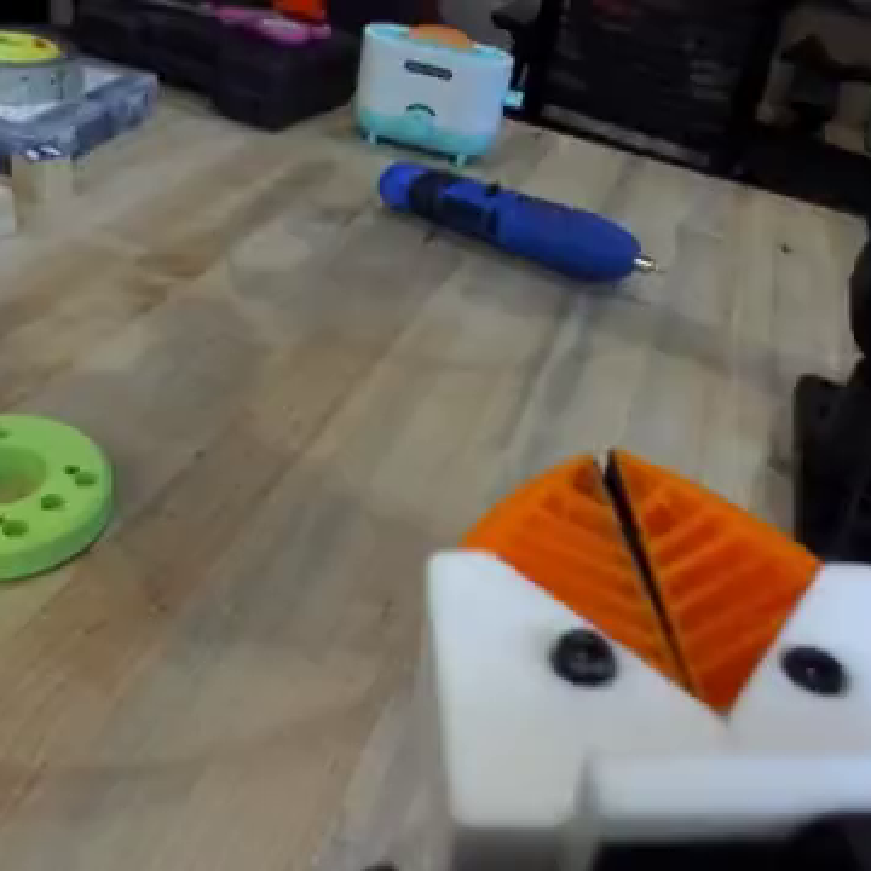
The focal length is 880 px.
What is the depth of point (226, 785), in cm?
29.6
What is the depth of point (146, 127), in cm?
75.4
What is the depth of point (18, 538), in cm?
34.2
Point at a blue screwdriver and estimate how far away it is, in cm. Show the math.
Position in the image: (509, 218)
Opposite edges: (380, 178), (641, 265)
Size in the image = √((641 - 380)² + (265 - 178)²) = 275 px
Real size ≈ 21.0 cm
Distance = focal length × real size / size in the image = 880 × 21.0 / 275 = 67.2 cm
